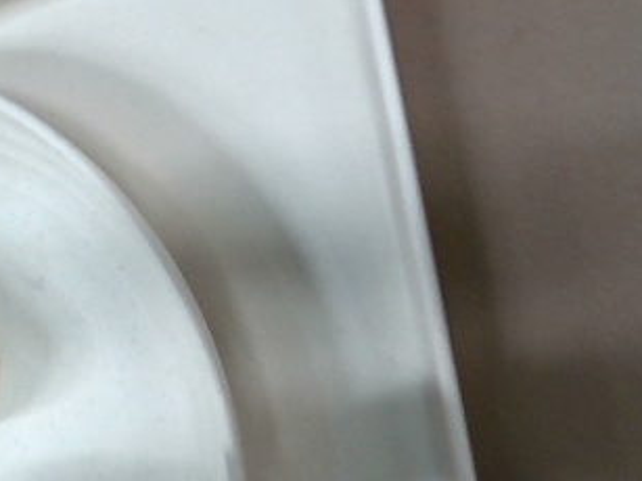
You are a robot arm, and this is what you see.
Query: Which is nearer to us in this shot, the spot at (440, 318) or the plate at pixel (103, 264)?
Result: The spot at (440, 318)
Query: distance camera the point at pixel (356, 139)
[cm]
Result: Approx. 17.8 cm
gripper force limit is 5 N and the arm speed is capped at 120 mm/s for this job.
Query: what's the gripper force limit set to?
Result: the gripper force limit is 5 N.
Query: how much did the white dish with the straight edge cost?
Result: i can't tell its price from a photo.
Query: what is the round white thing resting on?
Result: a white piece with a straight raised edge
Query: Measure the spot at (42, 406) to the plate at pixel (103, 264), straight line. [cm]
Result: Approx. 4.6 cm
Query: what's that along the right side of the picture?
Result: a plain brown surface
